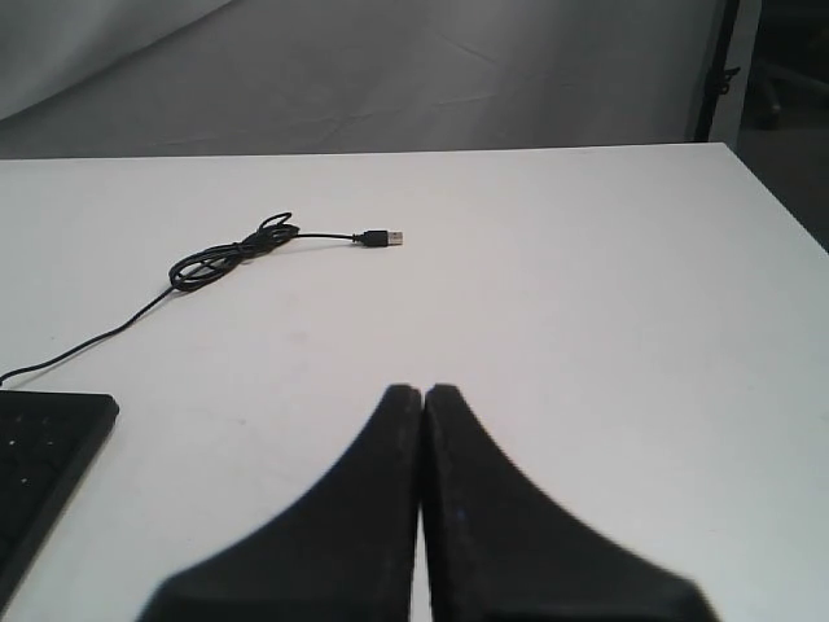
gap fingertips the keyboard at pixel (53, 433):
11.0 inches
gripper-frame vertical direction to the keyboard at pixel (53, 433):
down
